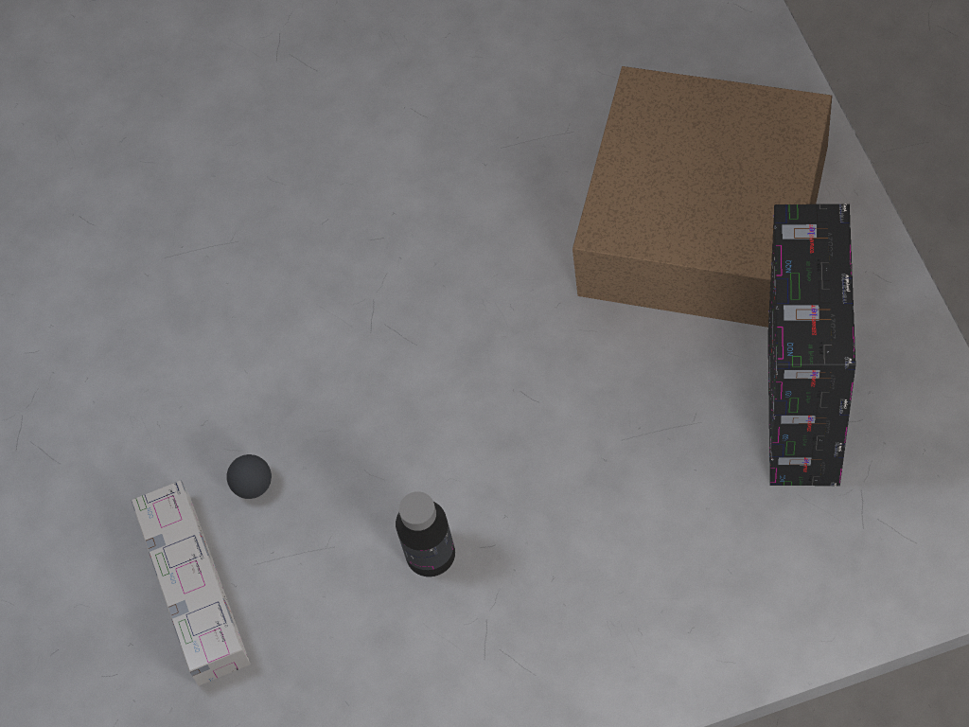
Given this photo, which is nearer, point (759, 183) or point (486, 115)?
point (759, 183)

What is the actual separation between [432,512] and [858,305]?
1.497 ft

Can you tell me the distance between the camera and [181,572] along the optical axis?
1704mm

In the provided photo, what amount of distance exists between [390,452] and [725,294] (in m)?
0.334

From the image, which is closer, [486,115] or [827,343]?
[827,343]

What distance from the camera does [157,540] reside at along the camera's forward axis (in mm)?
1721

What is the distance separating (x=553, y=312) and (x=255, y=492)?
325 mm

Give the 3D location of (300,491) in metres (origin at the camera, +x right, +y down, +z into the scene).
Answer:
(-0.165, 0.115, 1.770)

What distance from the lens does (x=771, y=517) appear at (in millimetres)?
1712

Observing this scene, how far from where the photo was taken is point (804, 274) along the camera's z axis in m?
1.577

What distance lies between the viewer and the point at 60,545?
1.768m

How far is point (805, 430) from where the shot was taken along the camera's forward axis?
64.26 inches

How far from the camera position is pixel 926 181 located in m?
2.908

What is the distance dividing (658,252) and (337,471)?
0.349 m

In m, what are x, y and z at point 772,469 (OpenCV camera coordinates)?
(0.248, 0.091, 1.698)

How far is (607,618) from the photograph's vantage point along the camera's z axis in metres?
1.681

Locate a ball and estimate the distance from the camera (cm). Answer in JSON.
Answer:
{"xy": [249, 476], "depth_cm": 174.1}

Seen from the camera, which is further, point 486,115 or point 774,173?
point 486,115
